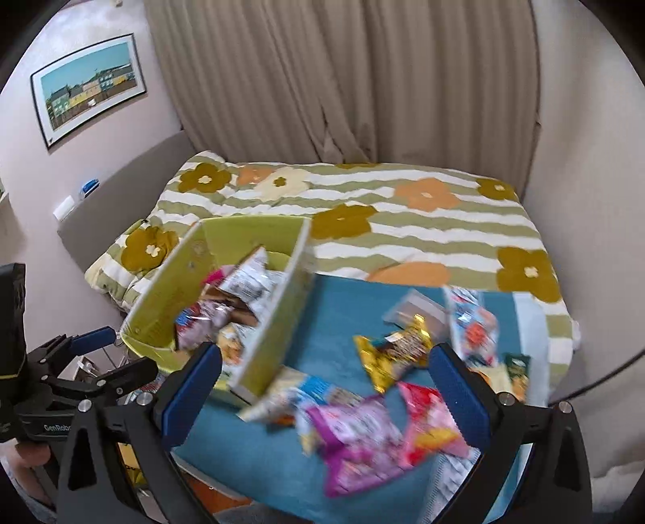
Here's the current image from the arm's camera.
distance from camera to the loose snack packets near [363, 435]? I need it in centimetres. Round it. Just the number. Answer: 21
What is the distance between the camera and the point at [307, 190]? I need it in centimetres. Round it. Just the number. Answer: 111
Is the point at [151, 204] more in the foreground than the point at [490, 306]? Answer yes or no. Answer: No
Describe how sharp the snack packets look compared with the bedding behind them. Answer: The snack packets look somewhat blurry, while the bedding behind them is sharper.
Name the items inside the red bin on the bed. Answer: The bin is yellow-green; it holds snack packets.
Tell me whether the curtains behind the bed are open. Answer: No, the curtains are drawn closed.
